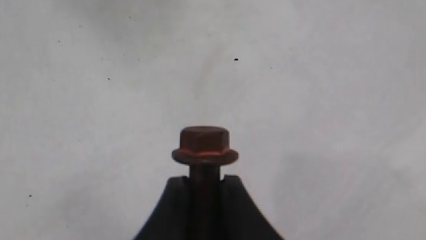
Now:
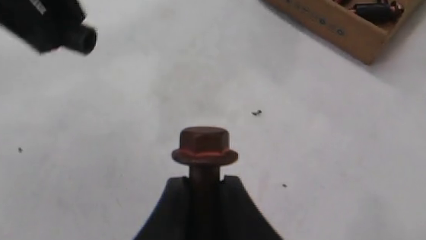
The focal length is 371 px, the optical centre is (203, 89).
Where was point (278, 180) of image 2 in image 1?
[232, 57]
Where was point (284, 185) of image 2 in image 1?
[237, 63]
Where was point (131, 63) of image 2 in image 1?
out of view
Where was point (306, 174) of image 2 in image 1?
[260, 56]
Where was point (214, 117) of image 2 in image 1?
out of view
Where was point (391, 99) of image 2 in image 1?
[356, 0]
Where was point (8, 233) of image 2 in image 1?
out of view
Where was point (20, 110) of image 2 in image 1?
out of view
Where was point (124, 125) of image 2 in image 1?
out of view
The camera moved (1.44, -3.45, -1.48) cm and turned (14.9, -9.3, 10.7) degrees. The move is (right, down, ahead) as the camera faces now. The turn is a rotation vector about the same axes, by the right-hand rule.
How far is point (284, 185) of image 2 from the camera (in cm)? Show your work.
Same point in image 1: (237, 63)
Lens distortion: small
Without the rotation = (237, 63) rotated by (-14.9, 9.3, -10.7) degrees = (304, 149)
Disparity in y = 149 - 185 = -36 px
Pixels from centre = 149 - 89 = 60 px
Depth = (focal length * move down - pixels from centre * move ahead) / disparity = (371 * (-3.45) - 60 * (-1.48)) / (-36) = (-1279.95 - (-88.8)) / (-36) = -1191.15 / (-36) = 33.1 cm
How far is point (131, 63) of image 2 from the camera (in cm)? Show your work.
Same point in image 1: out of view, so can't triangulate
Depth by eye ≈ 40.4 cm
